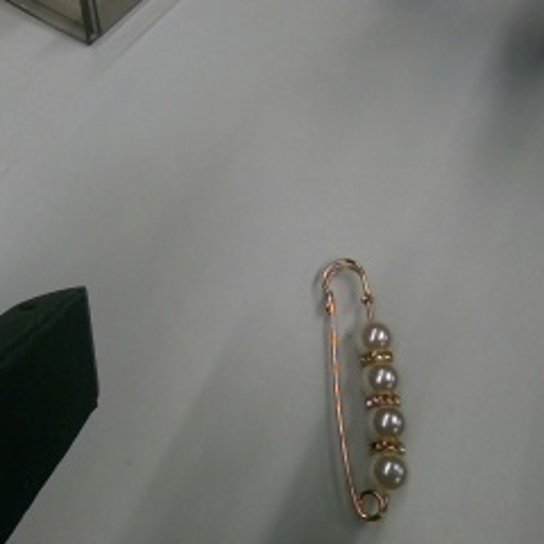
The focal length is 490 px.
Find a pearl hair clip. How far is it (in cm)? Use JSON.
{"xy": [384, 415], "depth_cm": 14.0}
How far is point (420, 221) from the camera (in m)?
0.184
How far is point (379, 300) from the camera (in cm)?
16.6
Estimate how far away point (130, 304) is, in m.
0.152
